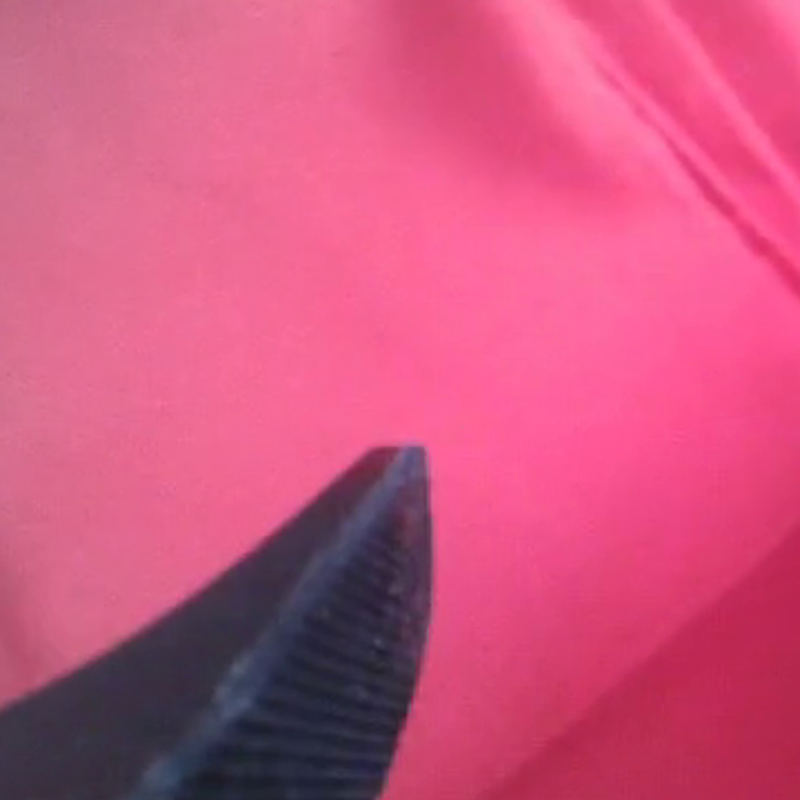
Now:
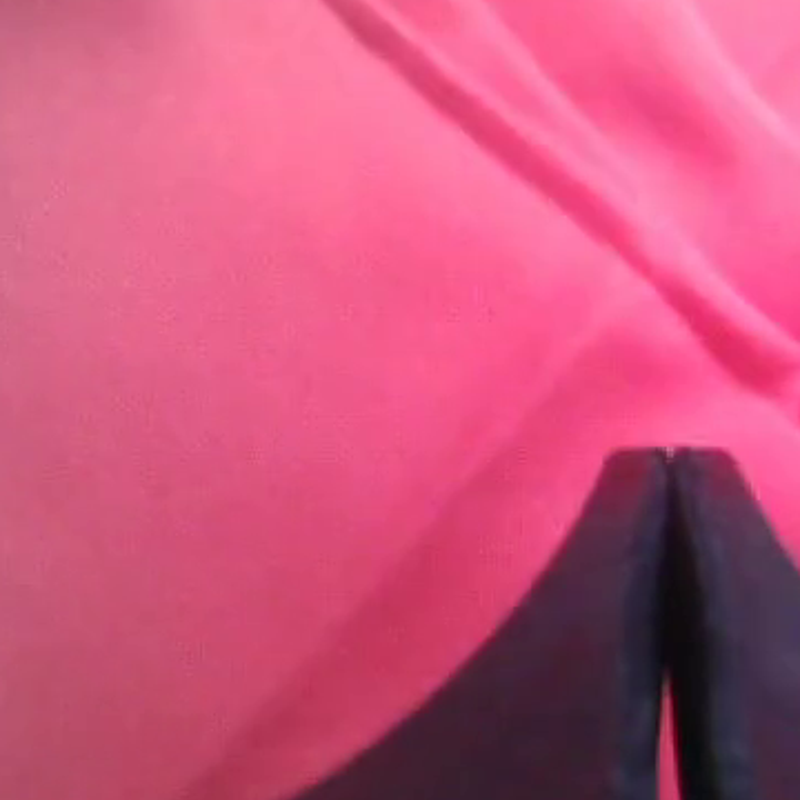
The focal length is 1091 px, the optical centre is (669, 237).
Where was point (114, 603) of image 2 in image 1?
[605, 576]
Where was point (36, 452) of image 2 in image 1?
[568, 484]
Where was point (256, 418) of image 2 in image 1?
[683, 480]
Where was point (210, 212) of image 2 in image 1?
[662, 352]
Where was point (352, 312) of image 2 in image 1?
[739, 421]
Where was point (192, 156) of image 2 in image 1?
[653, 317]
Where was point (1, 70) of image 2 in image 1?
[554, 259]
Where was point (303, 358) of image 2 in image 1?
[711, 447]
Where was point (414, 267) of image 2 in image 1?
[777, 397]
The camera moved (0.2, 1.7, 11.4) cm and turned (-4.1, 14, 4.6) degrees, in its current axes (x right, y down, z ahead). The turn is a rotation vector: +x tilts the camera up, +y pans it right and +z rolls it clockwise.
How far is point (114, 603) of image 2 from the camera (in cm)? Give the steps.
In image 1: (605, 576)
Lens distortion: small
Corrected for the turn = (605, 576) rotated by (4.1, -14, -4.6) degrees = (358, 519)
Parallax in x = 358 - 114 = 244 px
Pixels from centre = 358 - 669 = -311 px
Depth = (focal length * move right - pixels from centre * move ahead) / parallax = (1091 * 0.2 - (-311) * 11.4) / 244 = (218.2 - (-3545.4)) / 244 = 3763.6 / 244 = 15.4 cm
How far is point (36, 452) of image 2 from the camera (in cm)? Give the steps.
In image 1: (568, 484)
Lens distortion: too large to triangulate
Depth by eye ≈ 16.4 cm
